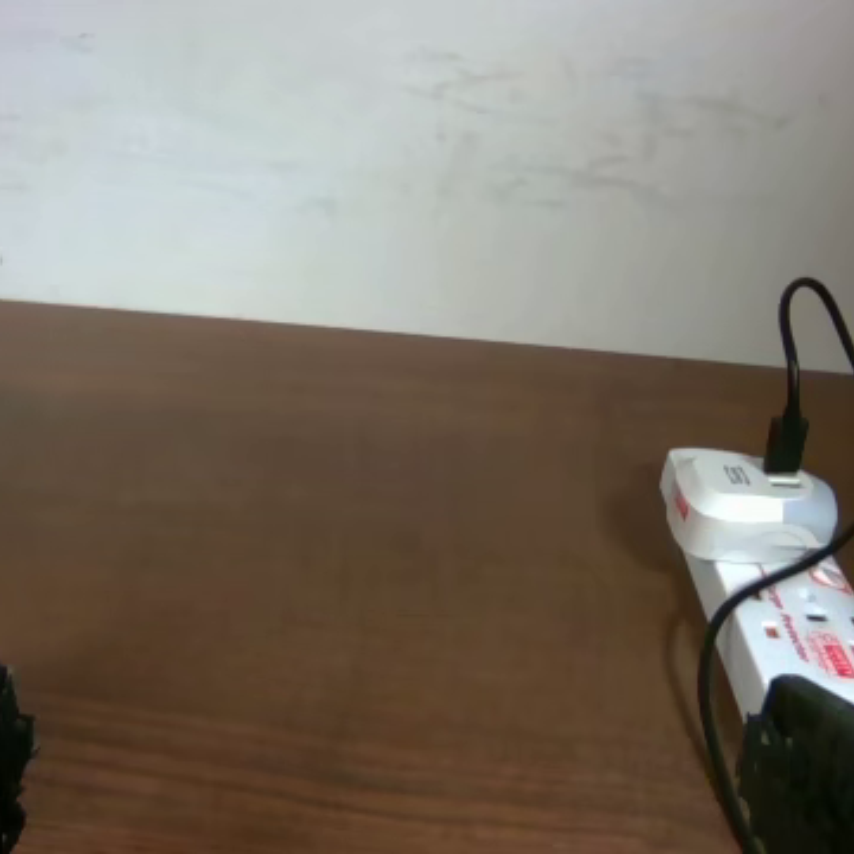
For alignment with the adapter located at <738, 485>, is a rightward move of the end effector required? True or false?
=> true
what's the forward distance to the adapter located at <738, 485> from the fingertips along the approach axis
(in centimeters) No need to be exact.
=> about 23 cm
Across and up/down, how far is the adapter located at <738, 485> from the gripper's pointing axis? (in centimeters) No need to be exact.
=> right 15 cm and down 10 cm
